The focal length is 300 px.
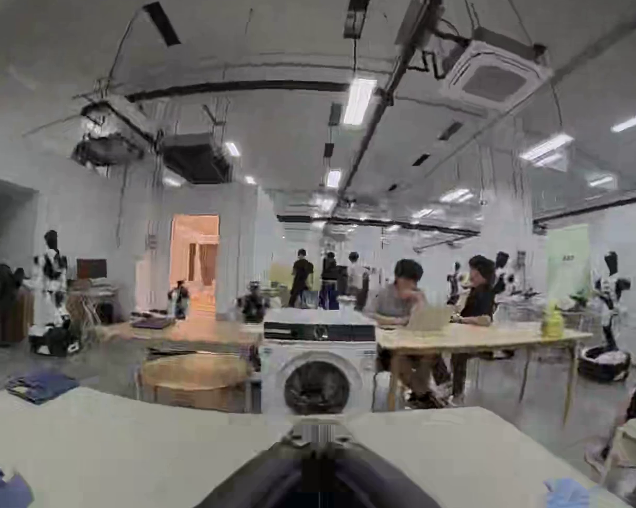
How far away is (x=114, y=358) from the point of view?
9.751 ft

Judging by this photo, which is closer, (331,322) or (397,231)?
(331,322)

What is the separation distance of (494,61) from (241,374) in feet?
11.638

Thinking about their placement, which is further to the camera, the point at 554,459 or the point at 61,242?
the point at 61,242

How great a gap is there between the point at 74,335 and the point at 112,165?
4.132 metres

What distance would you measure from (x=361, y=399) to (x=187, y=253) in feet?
19.684

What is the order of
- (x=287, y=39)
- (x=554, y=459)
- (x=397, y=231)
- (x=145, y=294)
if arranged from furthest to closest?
(x=397, y=231), (x=145, y=294), (x=287, y=39), (x=554, y=459)

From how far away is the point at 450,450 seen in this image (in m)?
0.697

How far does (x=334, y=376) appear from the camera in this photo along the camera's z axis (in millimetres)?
1445

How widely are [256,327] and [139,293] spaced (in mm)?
4937

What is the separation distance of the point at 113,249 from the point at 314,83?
4.959 meters

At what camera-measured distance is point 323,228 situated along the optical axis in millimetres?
8299

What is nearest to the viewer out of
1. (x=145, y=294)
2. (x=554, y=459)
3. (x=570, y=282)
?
(x=554, y=459)

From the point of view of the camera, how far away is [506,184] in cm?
584.8

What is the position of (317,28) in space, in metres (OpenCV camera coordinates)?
(-0.010, -3.842, 4.167)

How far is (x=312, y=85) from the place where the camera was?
3.791 metres

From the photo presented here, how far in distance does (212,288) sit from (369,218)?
4798mm

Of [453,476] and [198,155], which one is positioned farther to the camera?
[198,155]

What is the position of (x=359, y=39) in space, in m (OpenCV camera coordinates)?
(0.705, -3.782, 4.371)

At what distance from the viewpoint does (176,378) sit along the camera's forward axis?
61.34 inches

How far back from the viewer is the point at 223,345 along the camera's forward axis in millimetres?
1432

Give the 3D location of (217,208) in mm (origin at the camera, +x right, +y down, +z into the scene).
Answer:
(-2208, -1033, 6324)

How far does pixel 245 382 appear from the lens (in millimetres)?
1649
